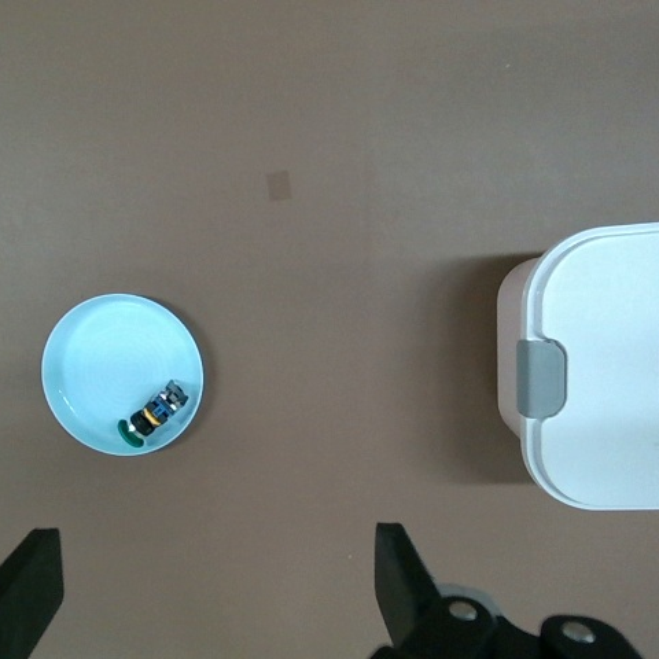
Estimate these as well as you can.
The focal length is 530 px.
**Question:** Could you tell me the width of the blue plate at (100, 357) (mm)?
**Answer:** Around 187 millimetres

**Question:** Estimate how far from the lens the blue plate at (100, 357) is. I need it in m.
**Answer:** Around 0.612 metres

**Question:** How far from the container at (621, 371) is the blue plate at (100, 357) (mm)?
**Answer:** Around 509 millimetres

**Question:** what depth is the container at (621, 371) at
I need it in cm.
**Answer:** Around 42.8 centimetres

